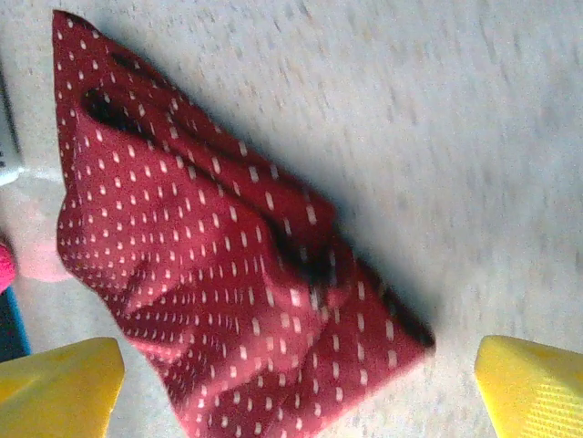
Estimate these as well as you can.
Pixel (x=451, y=32) is at a depth of 11.2 centimeters.
Pixel (x=208, y=47) is at a depth of 17.7 centimeters.
Pixel (x=211, y=349) is at a depth of 18.4 centimeters.
Pixel (x=270, y=196) is at a depth of 14.4 centimeters.
Pixel (x=267, y=117) is at a depth of 16.5 centimeters.
